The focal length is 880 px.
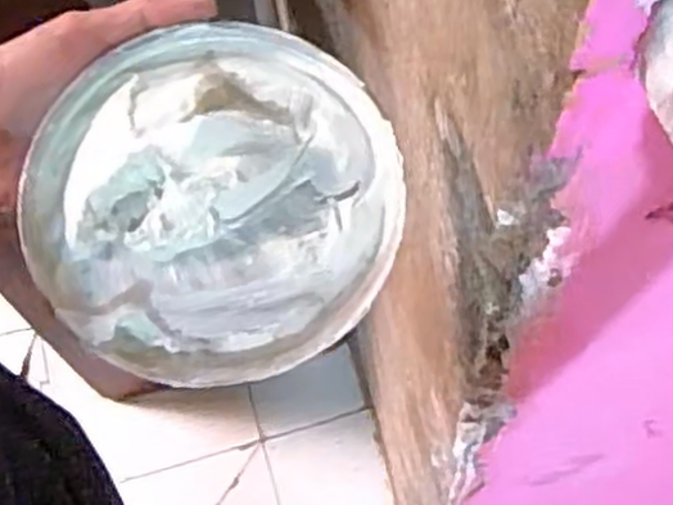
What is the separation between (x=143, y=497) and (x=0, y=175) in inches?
43.33

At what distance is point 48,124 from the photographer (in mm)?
379

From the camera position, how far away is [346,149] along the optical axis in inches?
14.75

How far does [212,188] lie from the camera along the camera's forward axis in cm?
35.9

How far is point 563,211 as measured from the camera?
318 millimetres

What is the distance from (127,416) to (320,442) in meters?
0.31

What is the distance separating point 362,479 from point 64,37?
111.8 centimetres

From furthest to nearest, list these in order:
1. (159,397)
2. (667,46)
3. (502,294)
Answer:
(159,397), (502,294), (667,46)

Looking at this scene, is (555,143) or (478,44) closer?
(555,143)

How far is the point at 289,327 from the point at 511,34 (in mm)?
145

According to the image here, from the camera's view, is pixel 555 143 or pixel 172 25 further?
pixel 172 25

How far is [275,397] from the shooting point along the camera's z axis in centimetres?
148.0

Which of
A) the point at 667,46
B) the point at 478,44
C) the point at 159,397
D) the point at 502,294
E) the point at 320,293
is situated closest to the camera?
the point at 667,46

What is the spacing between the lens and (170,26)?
384 millimetres

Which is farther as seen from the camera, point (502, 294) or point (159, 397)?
point (159, 397)

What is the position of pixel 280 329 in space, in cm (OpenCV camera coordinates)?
(-2.1, 3.1, 35.5)

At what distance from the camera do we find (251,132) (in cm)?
36.4

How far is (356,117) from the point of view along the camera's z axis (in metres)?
0.38

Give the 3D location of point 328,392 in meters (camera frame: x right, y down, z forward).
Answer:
(-0.011, 0.234, 1.473)

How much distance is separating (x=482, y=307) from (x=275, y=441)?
41.92 inches

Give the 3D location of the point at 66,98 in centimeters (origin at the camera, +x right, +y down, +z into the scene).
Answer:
(-10.9, -6.2, 38.1)

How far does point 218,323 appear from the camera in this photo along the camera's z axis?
0.36m

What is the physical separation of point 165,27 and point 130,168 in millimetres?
63
